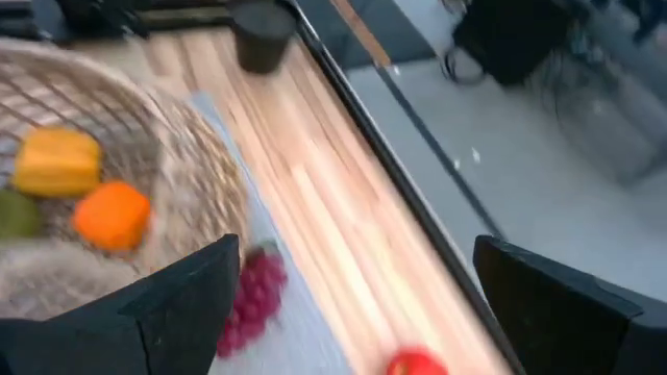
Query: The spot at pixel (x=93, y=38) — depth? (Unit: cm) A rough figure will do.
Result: 53 cm
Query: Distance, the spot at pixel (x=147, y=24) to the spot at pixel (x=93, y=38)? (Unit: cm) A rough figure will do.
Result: 8 cm
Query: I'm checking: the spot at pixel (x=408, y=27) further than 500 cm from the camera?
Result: no
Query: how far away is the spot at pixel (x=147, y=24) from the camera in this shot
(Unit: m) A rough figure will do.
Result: 0.56 m
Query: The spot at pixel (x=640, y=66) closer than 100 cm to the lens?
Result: no
